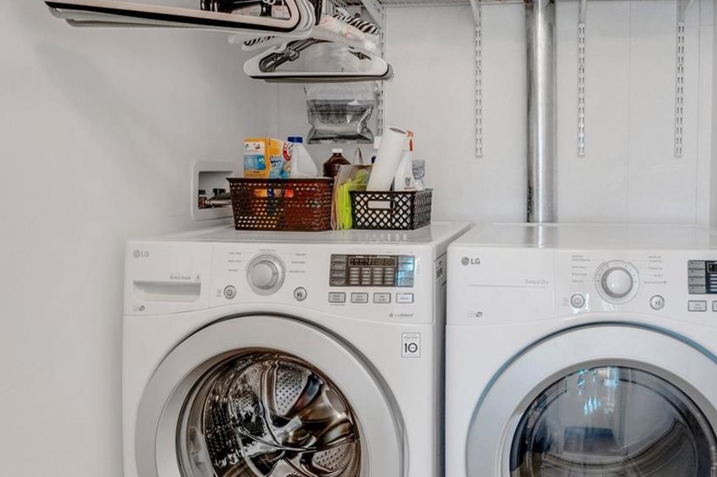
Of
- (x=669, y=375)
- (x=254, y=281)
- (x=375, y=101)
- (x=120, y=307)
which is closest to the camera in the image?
(x=669, y=375)

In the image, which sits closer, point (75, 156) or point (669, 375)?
point (669, 375)

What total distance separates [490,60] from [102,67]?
3.83 feet

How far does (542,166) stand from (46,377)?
1.43 meters

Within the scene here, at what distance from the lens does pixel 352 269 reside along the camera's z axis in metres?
1.27

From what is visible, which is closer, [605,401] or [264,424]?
[605,401]

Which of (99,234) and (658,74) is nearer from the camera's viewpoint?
(99,234)

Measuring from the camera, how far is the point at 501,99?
6.47ft

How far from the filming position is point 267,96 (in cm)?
221

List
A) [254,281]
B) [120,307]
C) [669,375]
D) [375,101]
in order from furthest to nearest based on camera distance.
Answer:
[375,101] → [120,307] → [254,281] → [669,375]

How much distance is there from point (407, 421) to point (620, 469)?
1.60 feet

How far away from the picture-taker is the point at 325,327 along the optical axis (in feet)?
4.21

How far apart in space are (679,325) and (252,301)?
0.89m

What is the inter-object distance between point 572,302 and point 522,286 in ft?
0.35

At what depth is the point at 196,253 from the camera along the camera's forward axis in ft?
4.48

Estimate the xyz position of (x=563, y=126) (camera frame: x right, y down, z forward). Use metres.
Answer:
(0.71, -0.39, 1.91)

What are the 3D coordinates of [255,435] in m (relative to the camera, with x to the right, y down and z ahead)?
(-0.22, 0.46, 1.51)

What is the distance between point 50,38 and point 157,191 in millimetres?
450

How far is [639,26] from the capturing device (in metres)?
1.81

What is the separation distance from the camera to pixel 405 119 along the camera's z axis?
2083 mm

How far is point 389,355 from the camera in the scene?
1.25 meters

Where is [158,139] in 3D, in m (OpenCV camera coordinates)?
(-0.51, -0.27, 1.68)

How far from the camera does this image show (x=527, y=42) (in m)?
1.88
